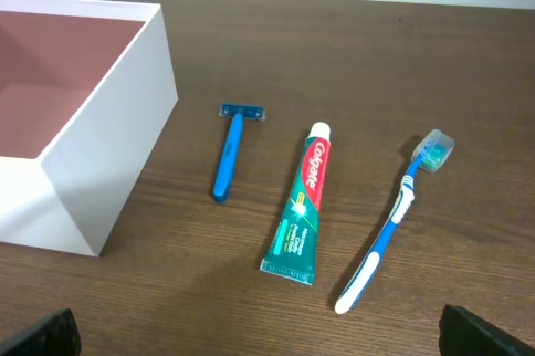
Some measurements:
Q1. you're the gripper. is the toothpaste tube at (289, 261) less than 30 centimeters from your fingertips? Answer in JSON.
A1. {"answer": true}

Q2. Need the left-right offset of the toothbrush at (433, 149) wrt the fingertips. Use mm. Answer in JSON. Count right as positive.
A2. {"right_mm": 151}

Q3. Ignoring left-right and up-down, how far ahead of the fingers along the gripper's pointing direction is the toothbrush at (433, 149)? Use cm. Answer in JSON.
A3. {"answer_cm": 21.5}

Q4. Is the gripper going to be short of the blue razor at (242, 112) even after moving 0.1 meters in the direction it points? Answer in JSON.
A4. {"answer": true}

